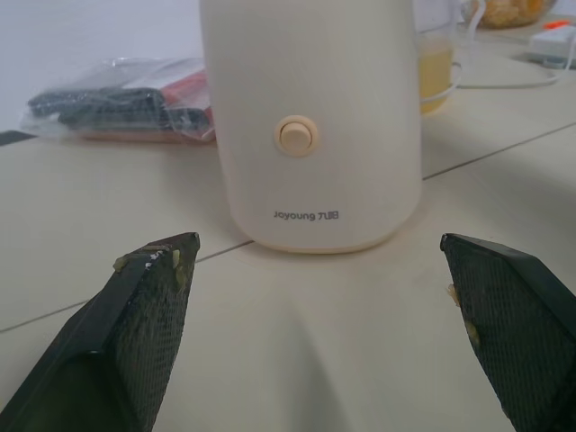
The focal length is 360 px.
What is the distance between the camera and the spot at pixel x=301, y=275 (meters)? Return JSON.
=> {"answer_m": 0.210}
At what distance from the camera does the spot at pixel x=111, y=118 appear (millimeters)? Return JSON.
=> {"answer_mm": 416}
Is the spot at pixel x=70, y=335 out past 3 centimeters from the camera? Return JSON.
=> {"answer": true}
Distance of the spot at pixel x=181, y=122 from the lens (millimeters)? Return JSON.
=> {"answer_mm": 374}
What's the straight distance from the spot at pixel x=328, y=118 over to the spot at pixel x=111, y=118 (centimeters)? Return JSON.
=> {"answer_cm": 33.7}
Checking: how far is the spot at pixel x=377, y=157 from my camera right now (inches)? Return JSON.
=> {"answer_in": 7.5}
